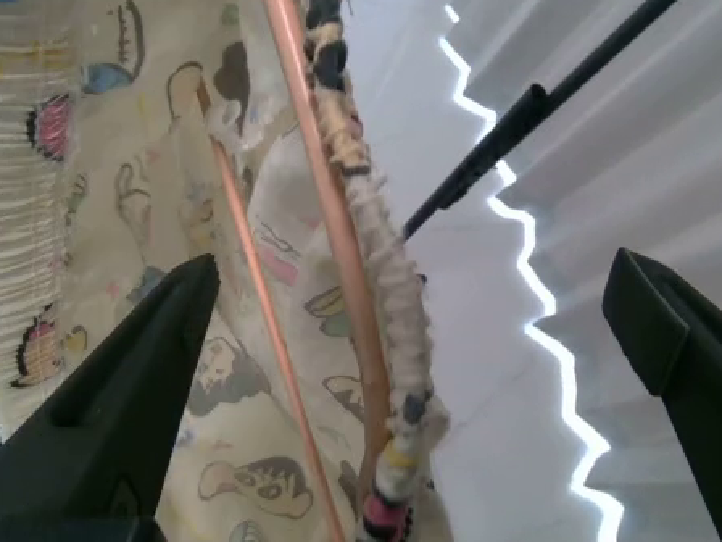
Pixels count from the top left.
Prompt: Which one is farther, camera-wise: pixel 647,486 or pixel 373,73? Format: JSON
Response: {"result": "pixel 373,73"}

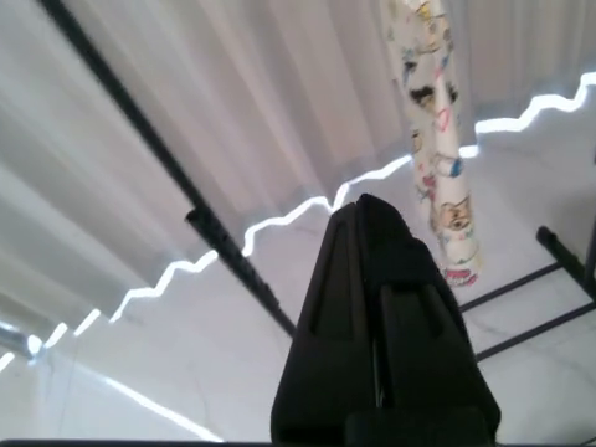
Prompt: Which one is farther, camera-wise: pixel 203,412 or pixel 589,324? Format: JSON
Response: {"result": "pixel 203,412"}

